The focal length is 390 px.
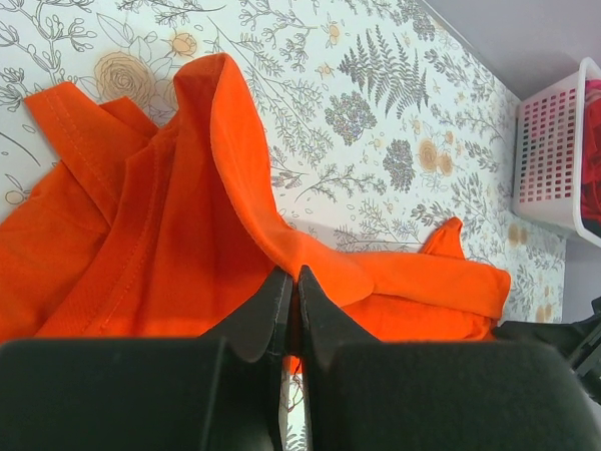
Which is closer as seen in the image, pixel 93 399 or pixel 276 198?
pixel 93 399

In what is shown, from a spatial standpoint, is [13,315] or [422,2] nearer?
[13,315]

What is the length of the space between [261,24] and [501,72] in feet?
1.58

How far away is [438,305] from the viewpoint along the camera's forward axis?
453 mm

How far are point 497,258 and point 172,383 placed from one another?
653 millimetres

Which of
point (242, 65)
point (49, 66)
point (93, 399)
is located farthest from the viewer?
point (242, 65)

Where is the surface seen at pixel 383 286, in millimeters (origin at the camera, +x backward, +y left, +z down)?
(-385, -81, 59)

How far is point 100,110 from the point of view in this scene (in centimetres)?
23.7

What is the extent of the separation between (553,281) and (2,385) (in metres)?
0.88

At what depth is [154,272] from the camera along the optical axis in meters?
0.25

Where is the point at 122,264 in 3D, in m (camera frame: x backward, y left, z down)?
(-0.242, 0.111, 0.024)

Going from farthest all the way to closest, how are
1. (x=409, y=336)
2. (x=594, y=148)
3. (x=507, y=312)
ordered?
(x=507, y=312)
(x=594, y=148)
(x=409, y=336)

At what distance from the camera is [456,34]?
547 millimetres

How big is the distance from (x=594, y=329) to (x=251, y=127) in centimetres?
51.4

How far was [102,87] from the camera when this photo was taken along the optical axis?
0.26 metres

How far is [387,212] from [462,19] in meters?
0.32

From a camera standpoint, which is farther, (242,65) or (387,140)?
(387,140)

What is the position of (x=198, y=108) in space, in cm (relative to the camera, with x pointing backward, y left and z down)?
(-24.6, 6.4, -7.4)

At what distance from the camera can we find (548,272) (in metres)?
0.73

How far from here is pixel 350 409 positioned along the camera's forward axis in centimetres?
3.0

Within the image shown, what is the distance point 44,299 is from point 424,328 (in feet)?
1.20

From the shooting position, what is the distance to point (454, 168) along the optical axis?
52.8cm

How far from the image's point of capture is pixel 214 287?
0.894 feet
